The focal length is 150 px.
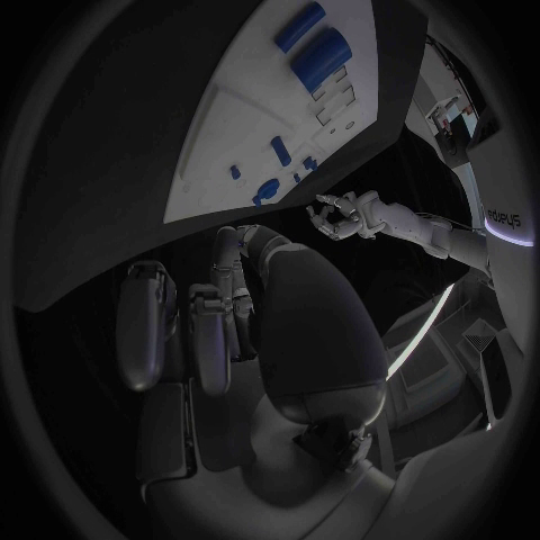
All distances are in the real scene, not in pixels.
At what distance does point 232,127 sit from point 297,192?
0.460 meters

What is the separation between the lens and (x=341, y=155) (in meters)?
0.408

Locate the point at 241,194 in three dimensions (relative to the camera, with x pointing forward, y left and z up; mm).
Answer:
(314, 55, 132)

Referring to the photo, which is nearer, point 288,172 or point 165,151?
point 165,151

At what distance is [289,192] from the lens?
20.06 inches

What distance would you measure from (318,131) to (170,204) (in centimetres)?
28.4

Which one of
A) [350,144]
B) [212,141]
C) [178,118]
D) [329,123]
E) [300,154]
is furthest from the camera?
[350,144]

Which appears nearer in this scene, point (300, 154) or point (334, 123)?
point (334, 123)

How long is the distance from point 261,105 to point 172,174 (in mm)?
132

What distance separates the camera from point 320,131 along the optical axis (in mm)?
233

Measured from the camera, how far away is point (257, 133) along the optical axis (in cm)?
16.3

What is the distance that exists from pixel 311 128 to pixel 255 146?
4.65 inches

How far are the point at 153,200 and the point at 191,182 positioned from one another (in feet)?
0.201

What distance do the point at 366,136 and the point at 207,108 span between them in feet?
1.567

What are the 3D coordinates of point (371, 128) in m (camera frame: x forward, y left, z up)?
(0.302, -0.305, 0.326)

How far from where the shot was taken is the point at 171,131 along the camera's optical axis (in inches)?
4.38

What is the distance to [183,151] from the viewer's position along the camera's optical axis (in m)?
0.138

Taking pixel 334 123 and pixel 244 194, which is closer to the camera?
pixel 334 123

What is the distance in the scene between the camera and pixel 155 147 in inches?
4.51

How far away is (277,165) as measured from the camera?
27.9 cm

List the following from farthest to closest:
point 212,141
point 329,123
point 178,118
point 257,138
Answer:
point 329,123 > point 257,138 > point 212,141 > point 178,118

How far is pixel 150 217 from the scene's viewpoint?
19.9 cm

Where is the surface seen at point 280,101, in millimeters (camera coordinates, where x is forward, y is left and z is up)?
(144, -18, 167)
